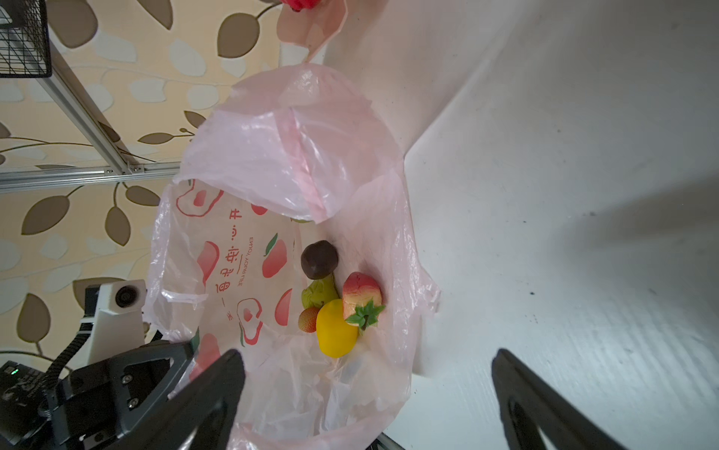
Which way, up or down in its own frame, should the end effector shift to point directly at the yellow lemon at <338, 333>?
For pointing at the yellow lemon at <338, 333>, the required vertical shift in the tool frame is down.

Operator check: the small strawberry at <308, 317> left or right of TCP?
Hmm, left.

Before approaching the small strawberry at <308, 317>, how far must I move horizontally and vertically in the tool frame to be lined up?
It's 9.4 centimeters to the left and 23.2 centimeters down in the gripper's frame.

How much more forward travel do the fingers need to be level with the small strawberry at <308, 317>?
Around 23.9 centimeters to go.

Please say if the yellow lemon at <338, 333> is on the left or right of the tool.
It's left for the yellow lemon at <338, 333>.

